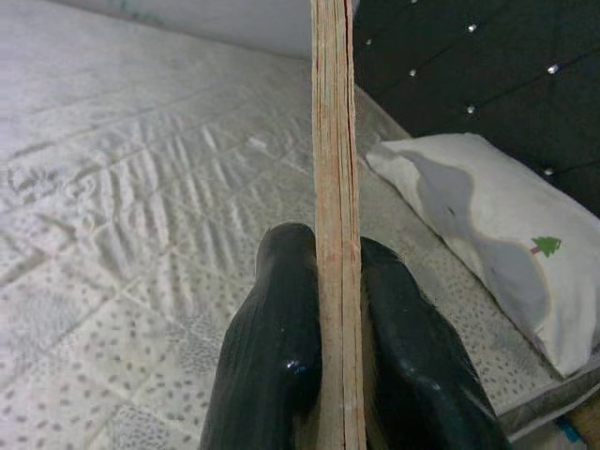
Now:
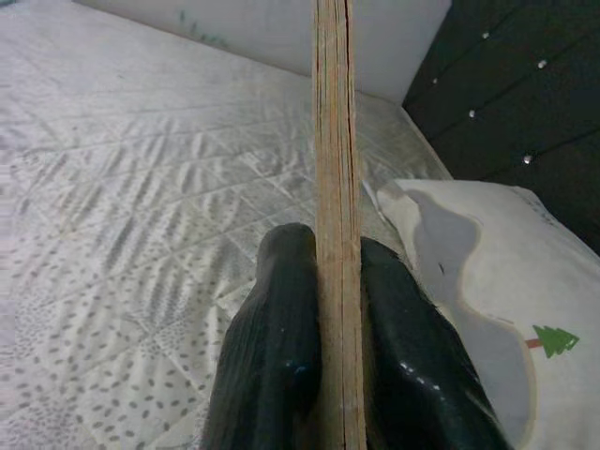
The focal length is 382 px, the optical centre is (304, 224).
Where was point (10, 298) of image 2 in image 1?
[172, 315]
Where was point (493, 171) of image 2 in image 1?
[442, 121]
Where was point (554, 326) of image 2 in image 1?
[545, 236]
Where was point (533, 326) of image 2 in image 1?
[532, 239]
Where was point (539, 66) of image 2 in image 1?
[470, 29]
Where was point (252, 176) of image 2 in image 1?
[270, 161]
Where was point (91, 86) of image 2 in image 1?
[75, 92]
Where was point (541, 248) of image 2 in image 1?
[517, 182]
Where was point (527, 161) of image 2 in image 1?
[470, 111]
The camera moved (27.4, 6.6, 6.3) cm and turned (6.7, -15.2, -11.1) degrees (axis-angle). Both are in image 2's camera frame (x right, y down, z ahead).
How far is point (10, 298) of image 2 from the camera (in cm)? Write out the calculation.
In image 1: (172, 315)
Lens distortion: small
Corrected for the turn = (172, 315) rotated by (-6.7, 15.2, 11.1) degrees = (257, 340)
Shift in x = 257 - 10 = 247 px
Pixels from centre = 257 - 304 = -47 px
Depth = (focal length · move right - pixels from centre · move ahead) / shift = (382 · 27.4 - (-47) · 6.3) / 247 = (10466.8 - (-296.1)) / 247 = 10762.9 / 247 = 43.6 cm
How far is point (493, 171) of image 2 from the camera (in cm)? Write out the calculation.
In image 1: (442, 121)
Lens distortion: small
Corrected for the turn = (442, 121) rotated by (-6.7, 15.2, 11.1) degrees = (583, 198)
Shift in x = 583 - 493 = 90 px
Pixels from centre = 583 - 304 = 279 px
Depth = (focal length · move right - pixels from centre · move ahead) / shift = (382 · 27.4 - 279 · 6.3) / 90 = (10466.8 - 1757.7) / 90 = 8709.1 / 90 = 96.8 cm
